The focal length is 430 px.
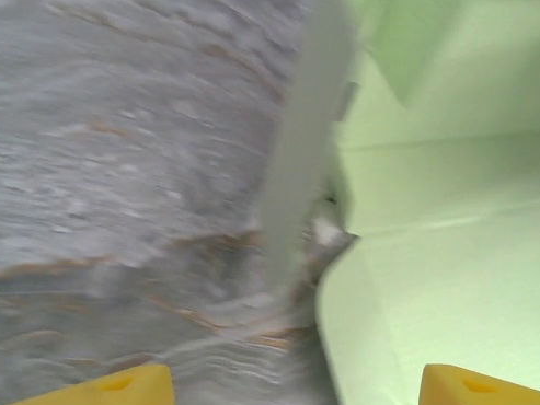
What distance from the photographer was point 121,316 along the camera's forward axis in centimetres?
13.9

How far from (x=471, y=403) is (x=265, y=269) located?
10.0cm

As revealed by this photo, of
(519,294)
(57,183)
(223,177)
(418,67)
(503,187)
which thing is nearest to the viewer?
(418,67)

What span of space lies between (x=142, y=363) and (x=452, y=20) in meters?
0.13

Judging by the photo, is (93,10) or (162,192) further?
(93,10)

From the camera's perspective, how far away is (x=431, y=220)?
19.1 centimetres

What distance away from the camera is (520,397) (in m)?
0.07

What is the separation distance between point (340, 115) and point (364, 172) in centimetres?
9.1

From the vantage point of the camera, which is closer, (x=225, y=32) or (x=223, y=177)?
(x=223, y=177)

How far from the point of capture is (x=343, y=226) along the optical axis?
0.18 m

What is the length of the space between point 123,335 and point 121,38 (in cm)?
11.8

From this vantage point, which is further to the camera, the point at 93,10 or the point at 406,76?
the point at 93,10

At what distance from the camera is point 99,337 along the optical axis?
0.14 meters

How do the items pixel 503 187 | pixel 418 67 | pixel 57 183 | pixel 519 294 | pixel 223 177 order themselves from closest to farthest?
pixel 418 67, pixel 57 183, pixel 223 177, pixel 519 294, pixel 503 187

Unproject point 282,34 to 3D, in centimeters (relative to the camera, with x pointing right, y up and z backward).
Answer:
(0.6, 8.0, -21.0)

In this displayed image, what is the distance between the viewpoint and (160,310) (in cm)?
14.4

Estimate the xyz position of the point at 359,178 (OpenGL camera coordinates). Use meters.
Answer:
(0.039, 0.010, -0.188)

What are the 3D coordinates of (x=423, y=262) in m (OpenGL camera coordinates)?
(0.066, -0.026, -0.181)

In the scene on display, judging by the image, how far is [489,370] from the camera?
171 millimetres

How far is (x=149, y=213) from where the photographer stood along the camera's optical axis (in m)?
0.15

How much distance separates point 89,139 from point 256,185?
64mm

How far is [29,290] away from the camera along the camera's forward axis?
13.4 cm

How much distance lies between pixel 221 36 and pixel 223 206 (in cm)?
8.2
